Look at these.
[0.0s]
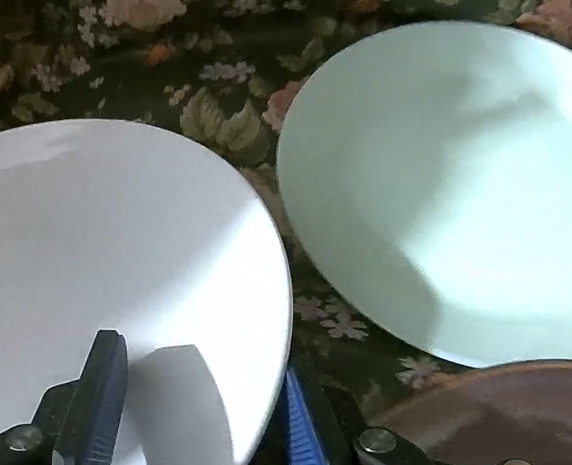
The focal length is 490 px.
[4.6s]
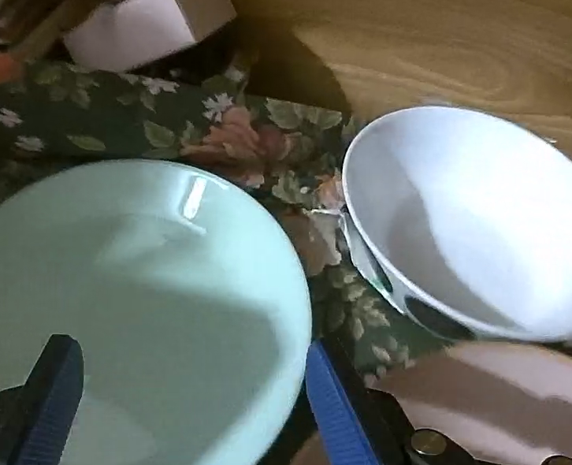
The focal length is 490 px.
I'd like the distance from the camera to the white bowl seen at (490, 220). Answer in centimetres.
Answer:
26.5
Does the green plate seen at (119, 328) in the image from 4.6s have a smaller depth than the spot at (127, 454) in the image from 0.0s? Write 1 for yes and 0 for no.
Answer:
0
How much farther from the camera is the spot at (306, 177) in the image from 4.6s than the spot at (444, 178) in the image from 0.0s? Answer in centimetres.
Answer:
7.5
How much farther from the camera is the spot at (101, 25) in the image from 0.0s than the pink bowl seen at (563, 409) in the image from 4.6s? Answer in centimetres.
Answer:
8.3
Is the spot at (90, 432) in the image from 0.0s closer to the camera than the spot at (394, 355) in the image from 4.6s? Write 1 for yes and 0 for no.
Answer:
1
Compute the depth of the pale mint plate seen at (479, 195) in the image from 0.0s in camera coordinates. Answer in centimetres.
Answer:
19.2
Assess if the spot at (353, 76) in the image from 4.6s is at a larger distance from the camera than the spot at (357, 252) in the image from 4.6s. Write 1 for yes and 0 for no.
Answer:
1
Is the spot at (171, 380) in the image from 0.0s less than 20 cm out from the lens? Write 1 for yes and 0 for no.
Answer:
1
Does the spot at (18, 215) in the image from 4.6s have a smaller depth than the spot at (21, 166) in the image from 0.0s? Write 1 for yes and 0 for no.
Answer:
0
